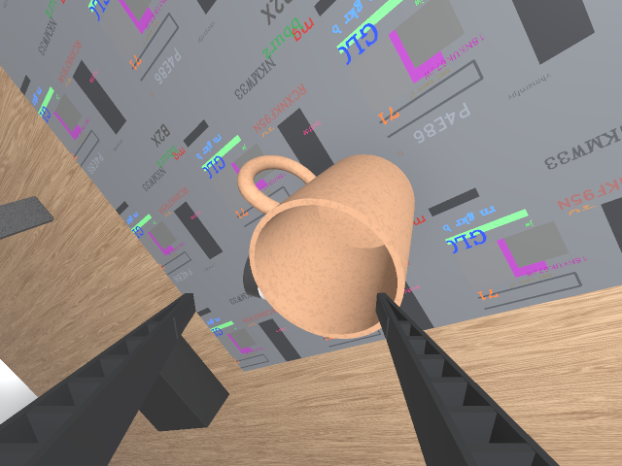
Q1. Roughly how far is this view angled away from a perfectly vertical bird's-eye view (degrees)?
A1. 33

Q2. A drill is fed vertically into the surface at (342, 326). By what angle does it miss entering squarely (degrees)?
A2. 90

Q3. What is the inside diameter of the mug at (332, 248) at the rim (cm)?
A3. 7.8

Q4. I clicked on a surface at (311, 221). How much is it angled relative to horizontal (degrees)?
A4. 89

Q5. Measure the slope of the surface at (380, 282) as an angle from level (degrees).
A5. 90

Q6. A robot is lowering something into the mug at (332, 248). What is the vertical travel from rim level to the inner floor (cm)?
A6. 10.5

